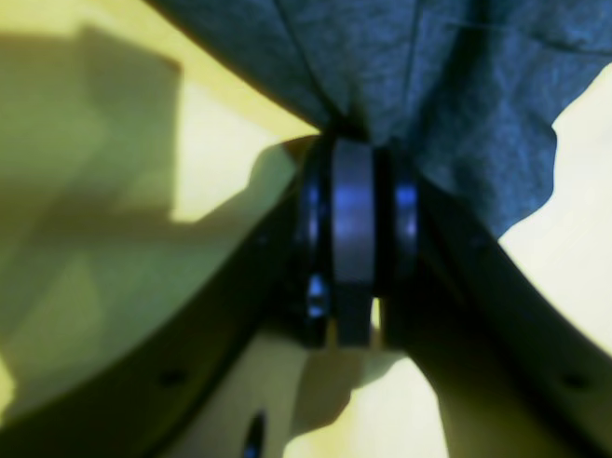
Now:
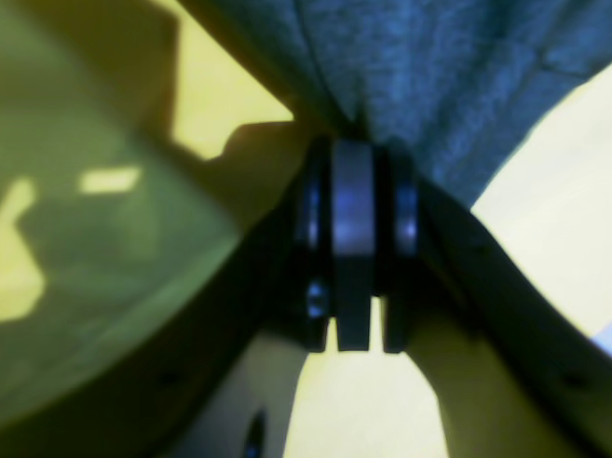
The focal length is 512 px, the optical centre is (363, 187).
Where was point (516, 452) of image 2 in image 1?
on the gripper
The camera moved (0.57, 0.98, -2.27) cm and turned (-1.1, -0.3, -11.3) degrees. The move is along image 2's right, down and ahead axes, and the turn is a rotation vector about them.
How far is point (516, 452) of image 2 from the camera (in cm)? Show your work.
In image 1: it moves with the camera, so can't triangulate
Depth by eye ≈ 6.2 cm
